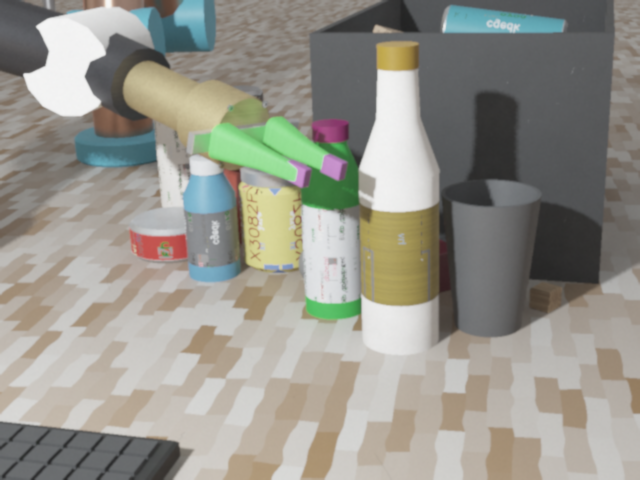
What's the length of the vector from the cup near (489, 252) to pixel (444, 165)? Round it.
0.15m

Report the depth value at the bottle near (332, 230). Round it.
0.77m

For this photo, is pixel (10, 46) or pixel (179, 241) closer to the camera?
pixel (10, 46)

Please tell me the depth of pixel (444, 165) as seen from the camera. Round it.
0.85m

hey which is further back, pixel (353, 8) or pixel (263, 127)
pixel (353, 8)

